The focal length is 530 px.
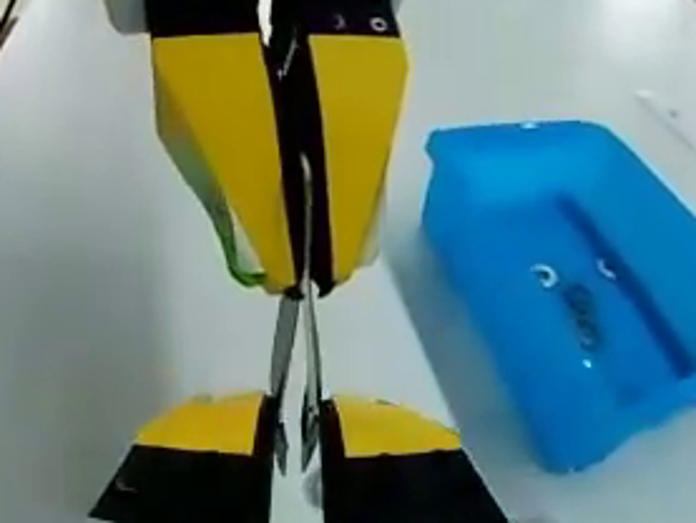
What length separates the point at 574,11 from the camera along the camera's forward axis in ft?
1.950

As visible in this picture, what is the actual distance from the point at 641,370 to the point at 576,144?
0.441 feet

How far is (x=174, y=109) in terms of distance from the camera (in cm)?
8.9

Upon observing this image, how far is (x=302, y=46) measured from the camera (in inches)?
3.85

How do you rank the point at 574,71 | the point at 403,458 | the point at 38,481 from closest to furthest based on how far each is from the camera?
the point at 403,458
the point at 38,481
the point at 574,71

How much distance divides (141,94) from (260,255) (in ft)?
1.001

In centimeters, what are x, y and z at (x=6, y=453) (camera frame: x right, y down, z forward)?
(-12.4, 8.0, 16.2)

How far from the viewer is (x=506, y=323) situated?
21.2 cm

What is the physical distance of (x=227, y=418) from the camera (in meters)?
0.097

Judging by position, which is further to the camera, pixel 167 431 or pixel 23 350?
pixel 23 350

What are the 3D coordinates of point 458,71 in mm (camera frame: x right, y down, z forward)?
(96, -157, 421)

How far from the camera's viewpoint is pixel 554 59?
46.9 cm

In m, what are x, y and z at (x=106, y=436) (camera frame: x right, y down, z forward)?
(-0.088, 0.070, 0.178)

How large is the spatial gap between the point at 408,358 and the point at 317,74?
0.154m

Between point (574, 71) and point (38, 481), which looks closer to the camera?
point (38, 481)

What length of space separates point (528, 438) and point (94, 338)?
7.24 inches

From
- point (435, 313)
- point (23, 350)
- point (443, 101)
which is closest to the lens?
point (23, 350)

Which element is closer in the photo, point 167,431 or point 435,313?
point 167,431

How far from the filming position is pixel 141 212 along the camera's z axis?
0.858 feet

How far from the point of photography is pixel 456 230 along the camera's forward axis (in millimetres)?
244

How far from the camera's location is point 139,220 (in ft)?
0.843

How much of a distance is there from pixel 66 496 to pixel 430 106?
33.3 cm

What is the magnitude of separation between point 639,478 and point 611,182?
6.56 inches
